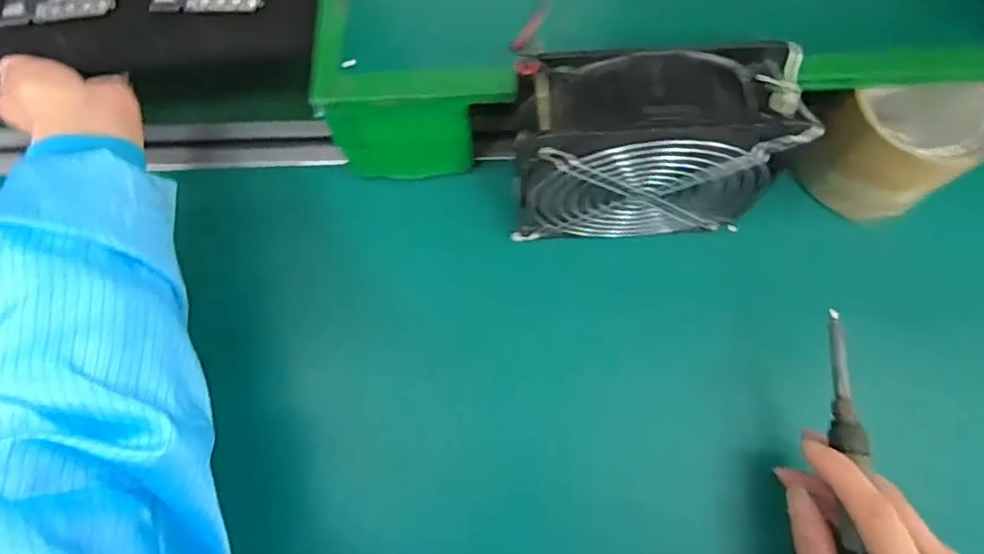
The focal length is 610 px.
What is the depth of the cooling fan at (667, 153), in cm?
36.9
